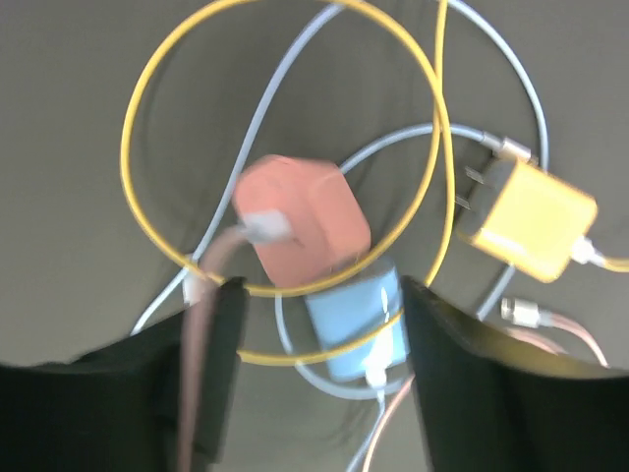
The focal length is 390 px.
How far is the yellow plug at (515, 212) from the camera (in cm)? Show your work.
Real span ≈ 4.9 cm
Endpoints: (473, 190), (575, 243)
Apparent span = √((575 - 473)² + (243 - 190)²) = 115 px
Depth = focal length · real span / apparent span = 390 · 4.9 / 115 = 16.6 cm
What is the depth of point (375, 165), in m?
0.178
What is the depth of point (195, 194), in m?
0.172
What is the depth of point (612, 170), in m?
0.194
